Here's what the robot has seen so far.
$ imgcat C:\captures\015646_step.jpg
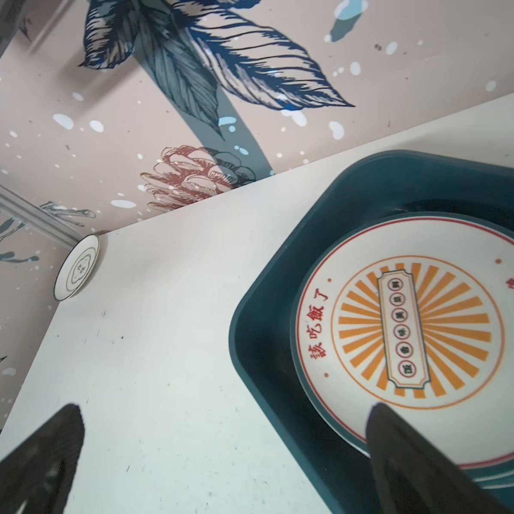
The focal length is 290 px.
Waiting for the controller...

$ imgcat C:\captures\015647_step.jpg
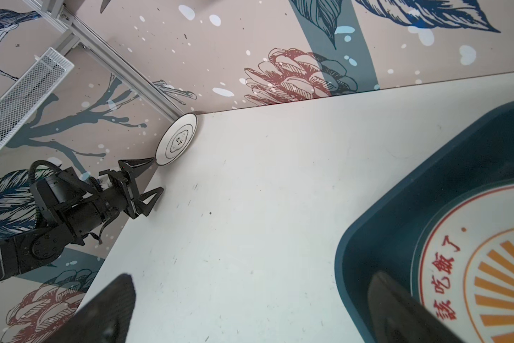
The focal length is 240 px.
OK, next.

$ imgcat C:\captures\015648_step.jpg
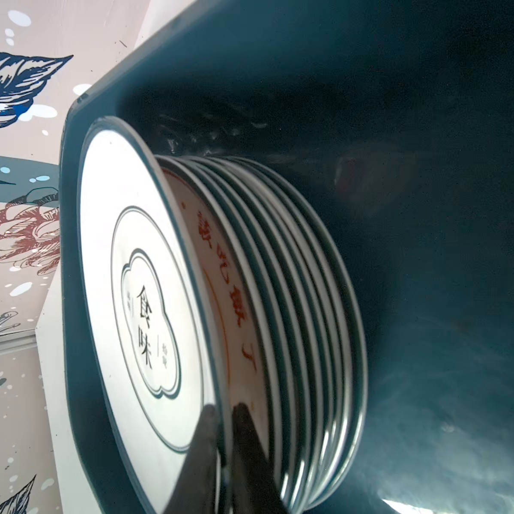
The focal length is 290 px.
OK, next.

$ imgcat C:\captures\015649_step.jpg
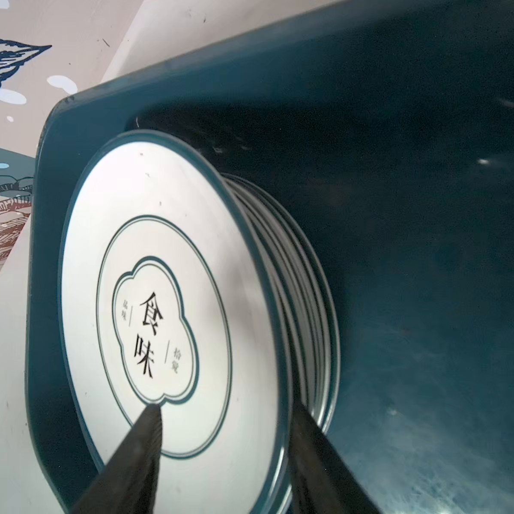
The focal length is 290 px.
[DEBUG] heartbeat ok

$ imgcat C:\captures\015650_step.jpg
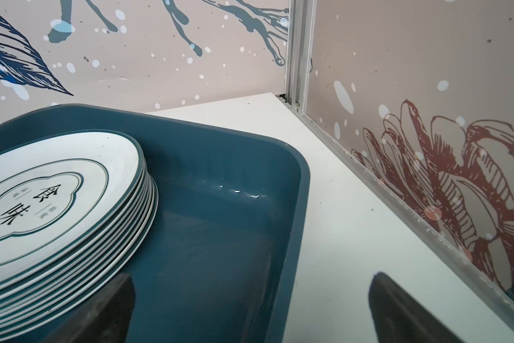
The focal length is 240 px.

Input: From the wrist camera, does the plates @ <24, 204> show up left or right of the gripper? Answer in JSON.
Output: {"estimate": "left"}
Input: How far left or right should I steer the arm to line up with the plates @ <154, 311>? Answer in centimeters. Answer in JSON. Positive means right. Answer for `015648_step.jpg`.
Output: {"right_cm": -3.3}
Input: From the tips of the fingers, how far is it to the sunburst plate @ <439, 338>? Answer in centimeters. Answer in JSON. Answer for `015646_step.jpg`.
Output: {"estimate_cm": 18.9}
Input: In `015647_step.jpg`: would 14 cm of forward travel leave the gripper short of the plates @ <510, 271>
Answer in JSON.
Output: {"estimate": false}
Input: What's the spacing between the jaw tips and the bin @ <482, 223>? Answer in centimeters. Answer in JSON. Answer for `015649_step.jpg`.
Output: {"estimate_cm": 11.6}
